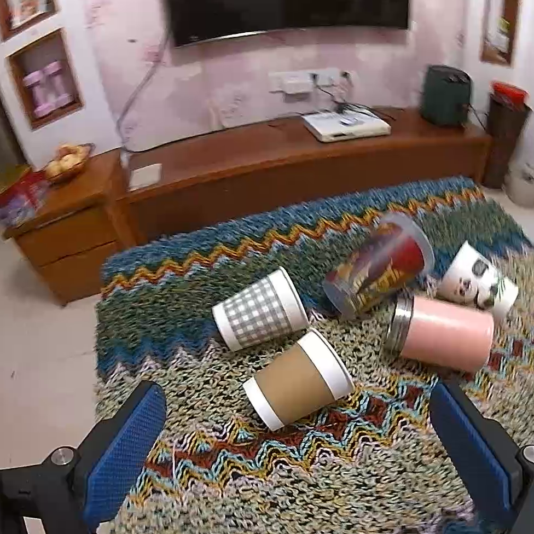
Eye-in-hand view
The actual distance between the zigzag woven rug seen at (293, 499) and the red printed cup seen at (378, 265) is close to 248 mm.
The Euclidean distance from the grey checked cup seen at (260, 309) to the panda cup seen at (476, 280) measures 235 mm.
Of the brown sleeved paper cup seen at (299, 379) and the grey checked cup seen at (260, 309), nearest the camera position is the brown sleeved paper cup.
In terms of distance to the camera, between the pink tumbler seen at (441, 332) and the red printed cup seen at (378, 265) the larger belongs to the red printed cup.
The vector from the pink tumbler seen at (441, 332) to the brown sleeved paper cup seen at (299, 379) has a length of 142 mm.
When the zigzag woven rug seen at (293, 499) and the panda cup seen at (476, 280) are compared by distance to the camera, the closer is the zigzag woven rug.
